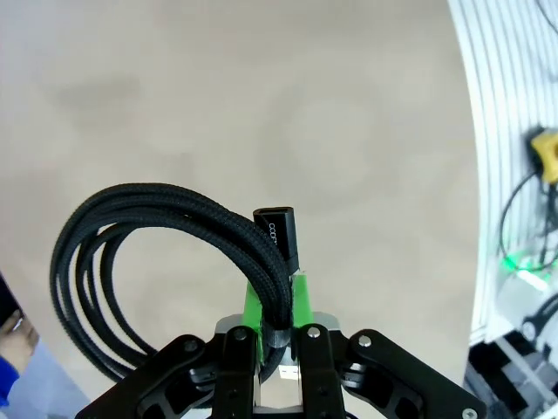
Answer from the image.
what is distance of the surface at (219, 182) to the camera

28.2cm

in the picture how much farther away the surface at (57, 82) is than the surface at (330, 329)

12.3cm

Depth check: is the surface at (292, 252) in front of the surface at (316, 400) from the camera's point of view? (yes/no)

no

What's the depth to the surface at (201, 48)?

23.9cm

